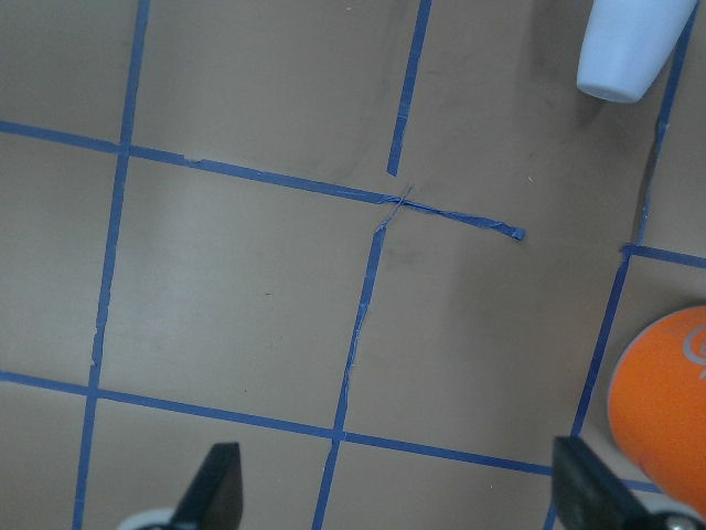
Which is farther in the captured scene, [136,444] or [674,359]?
[136,444]

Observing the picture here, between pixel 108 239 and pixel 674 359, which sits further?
pixel 108 239

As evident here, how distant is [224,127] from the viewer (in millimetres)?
467

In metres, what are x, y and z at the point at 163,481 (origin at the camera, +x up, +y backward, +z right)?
(-0.218, -0.519, -0.193)

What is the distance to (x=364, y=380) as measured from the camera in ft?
1.664

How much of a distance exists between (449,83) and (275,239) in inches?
8.45

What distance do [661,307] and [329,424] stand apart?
34.8cm

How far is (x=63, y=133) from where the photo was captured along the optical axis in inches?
18.26

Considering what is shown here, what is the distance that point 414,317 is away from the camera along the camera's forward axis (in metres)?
0.499

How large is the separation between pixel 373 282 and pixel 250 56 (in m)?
0.233

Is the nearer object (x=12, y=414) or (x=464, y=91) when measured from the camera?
(x=464, y=91)

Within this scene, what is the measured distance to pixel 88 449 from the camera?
511 millimetres

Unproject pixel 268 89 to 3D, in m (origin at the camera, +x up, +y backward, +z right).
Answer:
(0.160, -0.463, -0.078)

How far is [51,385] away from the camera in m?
0.500

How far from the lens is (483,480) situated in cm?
52.7

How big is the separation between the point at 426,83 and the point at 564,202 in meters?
0.171

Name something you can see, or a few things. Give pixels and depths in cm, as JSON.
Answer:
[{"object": "cup", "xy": [629, 50], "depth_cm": 41.1}, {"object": "container", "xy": [662, 398], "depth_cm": 42.4}]

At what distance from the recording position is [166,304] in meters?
0.490
